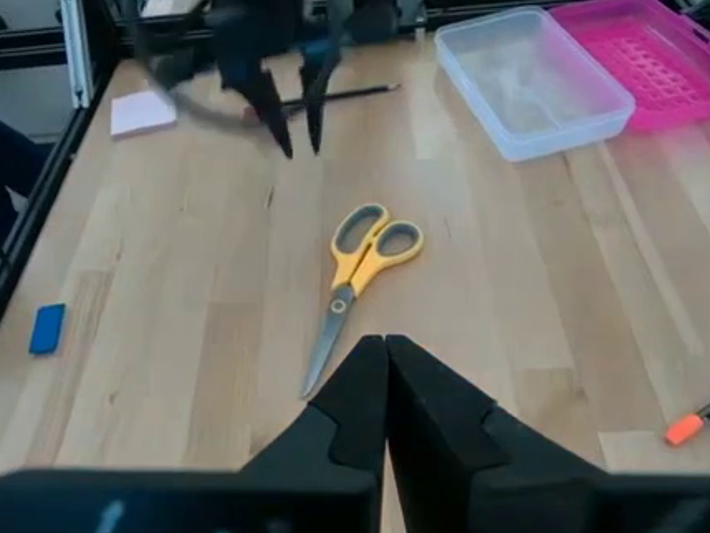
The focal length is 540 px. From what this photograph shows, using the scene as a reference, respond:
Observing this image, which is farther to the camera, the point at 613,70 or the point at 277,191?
the point at 613,70

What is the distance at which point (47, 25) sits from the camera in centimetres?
78.4

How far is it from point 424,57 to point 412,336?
401mm

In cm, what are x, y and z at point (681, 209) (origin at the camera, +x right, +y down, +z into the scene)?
(28.6, -5.0, 47.8)

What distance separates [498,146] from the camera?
534 millimetres

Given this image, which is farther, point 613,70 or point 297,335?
point 613,70

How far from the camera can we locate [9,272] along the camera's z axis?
476 mm

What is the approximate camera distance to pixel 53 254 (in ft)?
1.623

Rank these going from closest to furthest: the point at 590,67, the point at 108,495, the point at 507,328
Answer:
the point at 108,495
the point at 507,328
the point at 590,67

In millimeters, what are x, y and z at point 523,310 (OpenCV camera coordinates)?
(132, 34, 423)

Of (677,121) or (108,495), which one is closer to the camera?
(108,495)

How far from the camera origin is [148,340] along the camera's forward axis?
0.427 meters

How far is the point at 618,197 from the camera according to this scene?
0.492m

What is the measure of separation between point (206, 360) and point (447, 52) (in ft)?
1.388

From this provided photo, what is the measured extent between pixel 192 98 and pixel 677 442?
1.936ft

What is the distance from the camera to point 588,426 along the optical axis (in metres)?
0.362

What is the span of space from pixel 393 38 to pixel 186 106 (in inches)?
10.96

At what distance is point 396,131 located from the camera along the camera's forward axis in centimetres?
57.3

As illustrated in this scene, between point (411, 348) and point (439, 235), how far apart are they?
38.6 cm

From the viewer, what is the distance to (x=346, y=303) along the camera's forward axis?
17.11 inches

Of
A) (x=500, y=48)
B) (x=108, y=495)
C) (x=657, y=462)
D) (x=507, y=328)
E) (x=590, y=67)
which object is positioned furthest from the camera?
(x=500, y=48)

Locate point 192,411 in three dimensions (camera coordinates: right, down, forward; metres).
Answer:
(-0.120, 0.107, 0.386)

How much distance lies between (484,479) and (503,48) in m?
0.678
